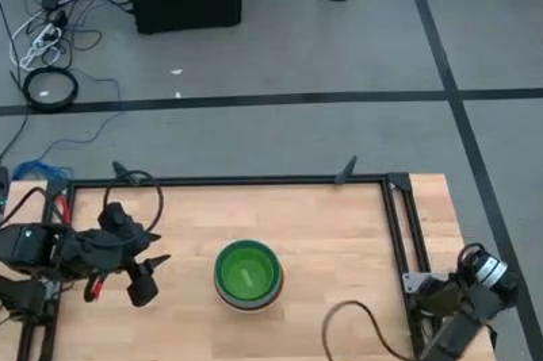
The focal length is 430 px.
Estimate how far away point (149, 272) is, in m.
0.751
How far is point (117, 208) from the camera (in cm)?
76.6
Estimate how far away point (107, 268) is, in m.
0.716
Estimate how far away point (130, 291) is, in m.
0.749
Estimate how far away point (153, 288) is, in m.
0.727
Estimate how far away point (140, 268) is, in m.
0.740
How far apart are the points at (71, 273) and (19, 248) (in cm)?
8.4
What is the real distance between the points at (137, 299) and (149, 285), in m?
0.035
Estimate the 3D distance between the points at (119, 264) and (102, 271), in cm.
3.0
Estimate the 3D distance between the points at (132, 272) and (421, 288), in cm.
61.5
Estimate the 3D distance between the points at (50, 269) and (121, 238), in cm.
12.2
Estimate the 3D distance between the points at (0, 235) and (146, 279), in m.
0.232
